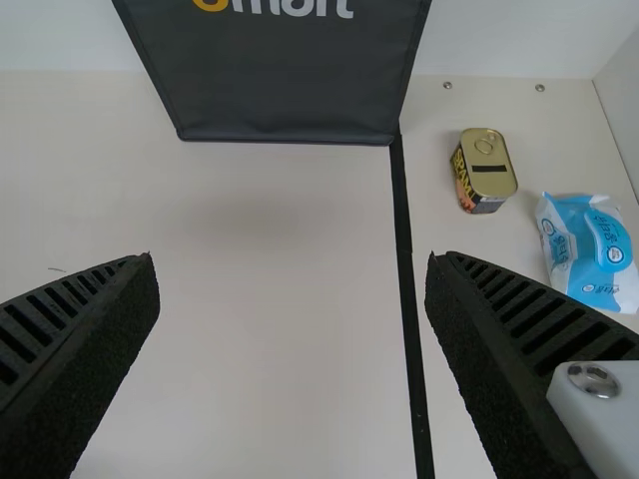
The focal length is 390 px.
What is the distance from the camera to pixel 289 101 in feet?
1.570

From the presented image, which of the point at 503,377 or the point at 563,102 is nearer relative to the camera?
the point at 503,377

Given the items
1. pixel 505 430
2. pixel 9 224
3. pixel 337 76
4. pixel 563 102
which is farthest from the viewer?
pixel 563 102

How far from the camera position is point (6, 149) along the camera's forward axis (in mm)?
531

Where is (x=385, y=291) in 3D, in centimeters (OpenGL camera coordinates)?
(7.6, -6.1, -45.3)

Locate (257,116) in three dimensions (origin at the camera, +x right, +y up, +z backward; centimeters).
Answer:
(-8.1, 15.8, -50.4)

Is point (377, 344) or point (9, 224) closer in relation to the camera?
point (377, 344)

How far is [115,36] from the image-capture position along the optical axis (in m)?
0.547

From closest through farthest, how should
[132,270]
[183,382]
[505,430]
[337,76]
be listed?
1. [505,430]
2. [132,270]
3. [183,382]
4. [337,76]

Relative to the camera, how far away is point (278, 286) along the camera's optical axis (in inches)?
17.85

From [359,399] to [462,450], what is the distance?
11.1 centimetres

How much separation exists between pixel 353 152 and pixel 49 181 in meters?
0.405

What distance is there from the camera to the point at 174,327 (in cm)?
43.2

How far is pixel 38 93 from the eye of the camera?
575mm

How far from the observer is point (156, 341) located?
1.395ft

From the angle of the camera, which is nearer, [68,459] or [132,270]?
[68,459]

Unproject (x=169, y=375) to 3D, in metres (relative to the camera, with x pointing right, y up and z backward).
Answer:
(-0.159, -0.144, -0.410)

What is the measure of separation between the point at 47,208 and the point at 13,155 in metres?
0.108

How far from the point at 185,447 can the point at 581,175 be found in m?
0.586

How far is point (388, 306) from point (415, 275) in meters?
0.051

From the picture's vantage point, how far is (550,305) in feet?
0.272

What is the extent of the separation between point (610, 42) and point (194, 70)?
569mm

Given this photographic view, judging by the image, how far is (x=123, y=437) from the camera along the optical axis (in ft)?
1.264
